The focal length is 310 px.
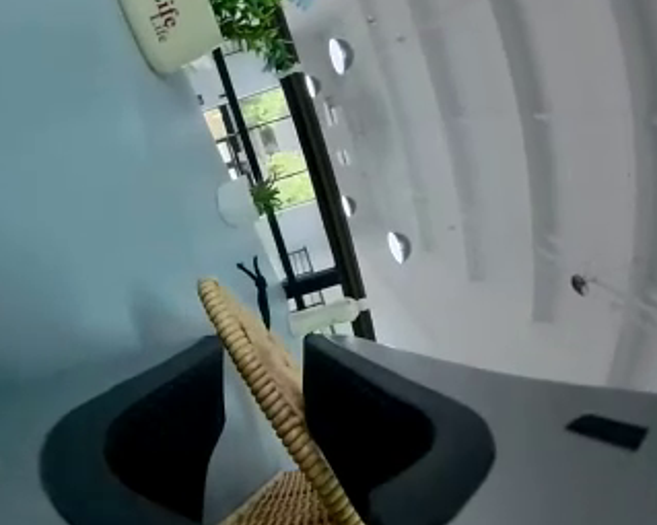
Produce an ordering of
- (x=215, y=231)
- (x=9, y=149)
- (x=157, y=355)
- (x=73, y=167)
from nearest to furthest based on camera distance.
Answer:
1. (x=9, y=149)
2. (x=73, y=167)
3. (x=157, y=355)
4. (x=215, y=231)

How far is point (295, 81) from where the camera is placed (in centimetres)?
82.7

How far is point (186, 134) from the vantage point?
0.305 meters

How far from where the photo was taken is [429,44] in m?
3.701

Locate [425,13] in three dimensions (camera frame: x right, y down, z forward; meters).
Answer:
(1.512, -3.253, 3.403)

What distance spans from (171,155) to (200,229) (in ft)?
0.259

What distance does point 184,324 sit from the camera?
0.203 metres

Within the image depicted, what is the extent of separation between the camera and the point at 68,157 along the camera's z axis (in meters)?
0.104

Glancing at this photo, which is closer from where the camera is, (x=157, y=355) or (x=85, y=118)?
(x=85, y=118)

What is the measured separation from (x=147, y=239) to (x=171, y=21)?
0.644 ft

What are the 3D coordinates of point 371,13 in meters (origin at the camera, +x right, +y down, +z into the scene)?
(0.968, -4.189, 4.343)

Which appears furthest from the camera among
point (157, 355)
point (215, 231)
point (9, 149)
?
point (215, 231)

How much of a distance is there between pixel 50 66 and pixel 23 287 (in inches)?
4.26

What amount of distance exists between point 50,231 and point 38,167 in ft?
0.089

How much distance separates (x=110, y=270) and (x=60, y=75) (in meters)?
0.105

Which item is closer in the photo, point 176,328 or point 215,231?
point 176,328

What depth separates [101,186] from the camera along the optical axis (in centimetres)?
13.1

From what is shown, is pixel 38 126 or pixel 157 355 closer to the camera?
pixel 38 126

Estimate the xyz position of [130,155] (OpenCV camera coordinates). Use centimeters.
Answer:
(-12.9, -6.6, 16.8)

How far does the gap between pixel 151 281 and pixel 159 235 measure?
0.128 ft

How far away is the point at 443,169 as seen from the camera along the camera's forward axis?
4.796 m

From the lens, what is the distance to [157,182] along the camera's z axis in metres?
0.204

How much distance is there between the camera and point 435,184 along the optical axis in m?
5.140
